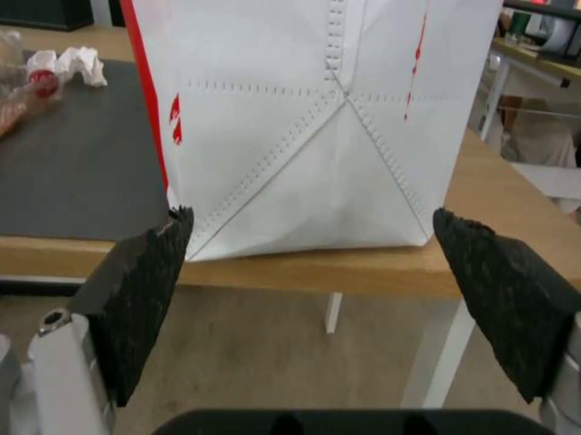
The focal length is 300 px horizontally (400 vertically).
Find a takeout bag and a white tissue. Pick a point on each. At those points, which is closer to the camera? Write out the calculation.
Takeout bag: pixel (309, 118), depth ~ 18.6 cm
White tissue: pixel (89, 67), depth ~ 44.4 cm
Comparison: 18.6 < 44.4
Closer to the camera: takeout bag
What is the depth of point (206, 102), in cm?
17.9
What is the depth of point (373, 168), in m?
0.206
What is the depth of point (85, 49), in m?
0.459
